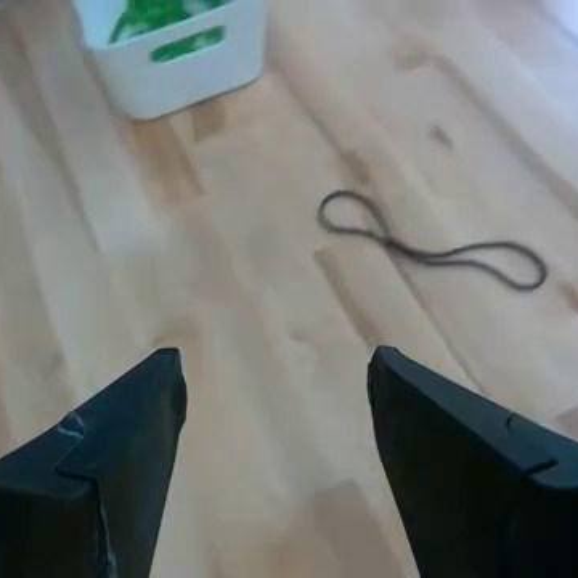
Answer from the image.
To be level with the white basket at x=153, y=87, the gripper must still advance 32 cm.
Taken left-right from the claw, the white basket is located 7 cm to the left.
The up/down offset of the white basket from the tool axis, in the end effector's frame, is 6 cm up.
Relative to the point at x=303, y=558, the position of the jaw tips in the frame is higher.
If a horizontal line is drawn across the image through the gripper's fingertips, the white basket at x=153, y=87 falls above it.
